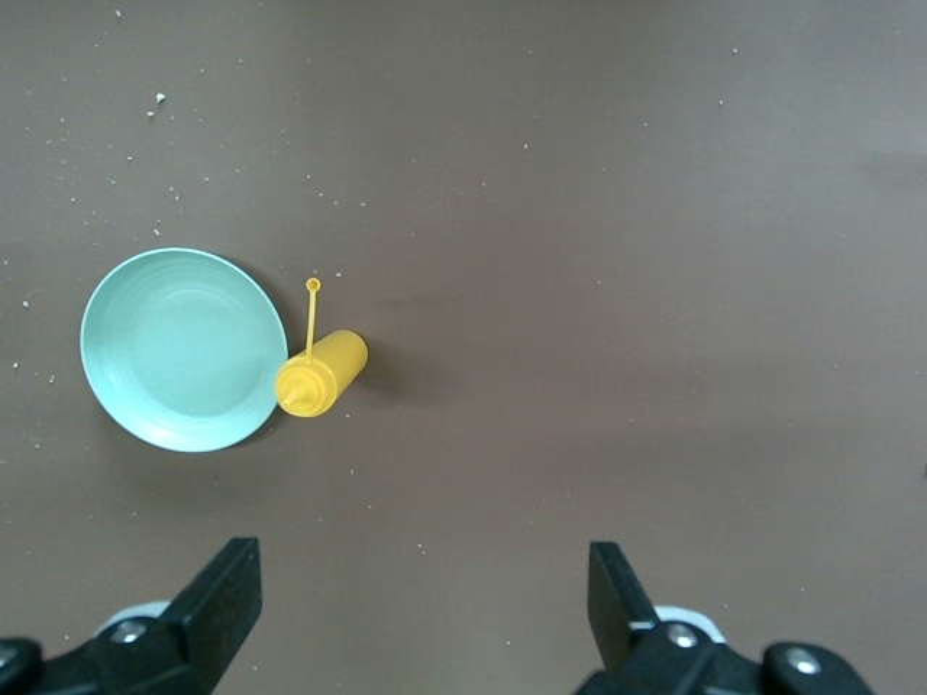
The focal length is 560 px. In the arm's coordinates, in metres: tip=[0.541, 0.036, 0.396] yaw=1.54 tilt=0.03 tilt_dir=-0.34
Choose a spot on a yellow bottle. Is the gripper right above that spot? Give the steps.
Yellow bottle: pixel (316, 375)
Going straight down, the gripper lands at: (456, 352)
Gap right in the image ≈ -0.098 m
Gap up in the image ≈ 0.007 m (measured parallel to the ground, though from here the point appears below the landing spot)
Image right, in the arm's axes = (cos(yaw), sin(yaw)) = (cos(1.54), sin(1.54)) = (0.031, 1.000)
Image up, in the arm's axes = (-sin(yaw), cos(yaw)) = (-1.000, 0.031)
Move = gap right × image right + gap up × image up = -0.098 × (0.031, 1.000) + 0.007 × (-1.000, 0.031) = (-0.010, -0.098) m
New position = tip + move = (0.541, 0.036) + (-0.010, -0.098) = (0.531, -0.062) m
Distance to move = √((-0.010)² + (-0.098)²) = 0.099 m
Lined up (within 0.02 m)? 0.099 ≥ 0.02, so no
